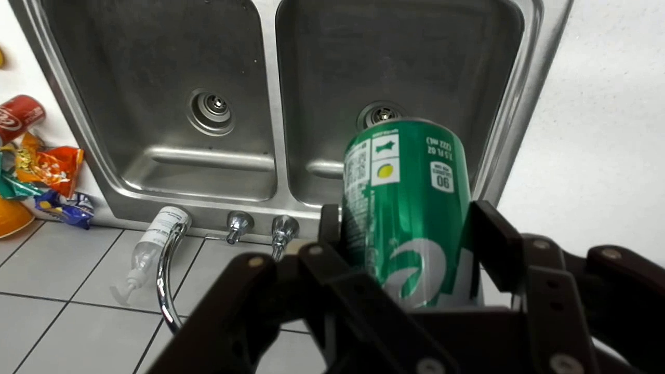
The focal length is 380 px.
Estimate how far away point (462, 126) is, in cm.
75.2
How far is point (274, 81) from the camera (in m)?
0.627
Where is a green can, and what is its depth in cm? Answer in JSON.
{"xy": [407, 195], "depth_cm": 14.2}
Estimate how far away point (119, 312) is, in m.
0.741
